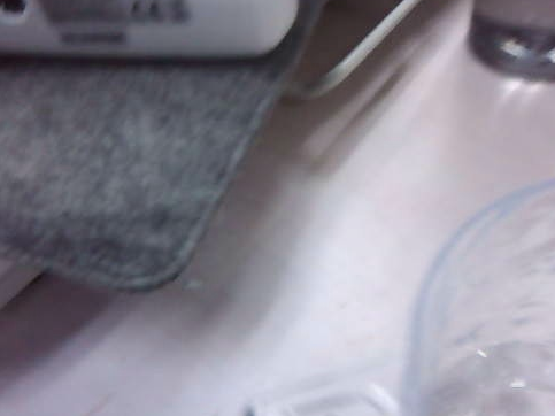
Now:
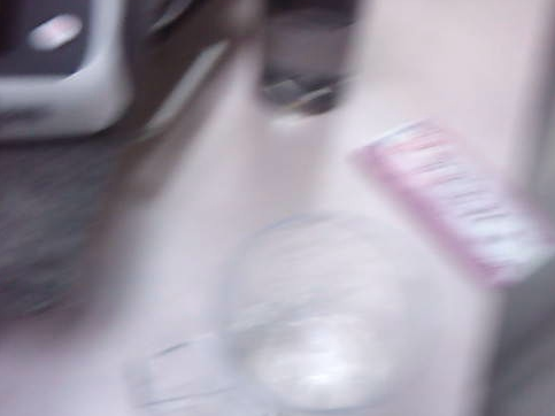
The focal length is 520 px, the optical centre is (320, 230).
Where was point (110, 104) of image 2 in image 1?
[280, 3]
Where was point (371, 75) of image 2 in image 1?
out of view
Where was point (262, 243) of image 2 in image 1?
[469, 248]
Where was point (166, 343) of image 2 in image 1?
[314, 372]
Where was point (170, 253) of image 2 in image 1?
[337, 246]
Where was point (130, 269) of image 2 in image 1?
[282, 260]
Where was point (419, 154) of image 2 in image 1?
out of view
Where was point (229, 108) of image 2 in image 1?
[436, 71]
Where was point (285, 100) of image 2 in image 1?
[518, 60]
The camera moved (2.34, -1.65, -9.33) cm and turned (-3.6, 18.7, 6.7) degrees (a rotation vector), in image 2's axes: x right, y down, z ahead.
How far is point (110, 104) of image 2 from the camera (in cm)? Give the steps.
Same point in image 1: (280, 3)
Lens distortion: small
Without the rotation = (280, 3) rotated by (3.6, -18.7, -6.7) degrees = (61, -43)
Disparity in y = -43 - 104 = -147 px
Pixels from centre = -43 - 230 = -273 px
Depth = (focal length * move down - pixels from centre * move ahead) / disparity = (520 * (-1.65) - (-273) * (-9.33)) / (-147) = (-858 - 2547.09) / (-147) = -3405.09 / (-147) = 23.2 cm
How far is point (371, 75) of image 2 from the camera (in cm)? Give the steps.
Same point in image 1: out of view, so can't triangulate
Depth ≈ 39.9 cm
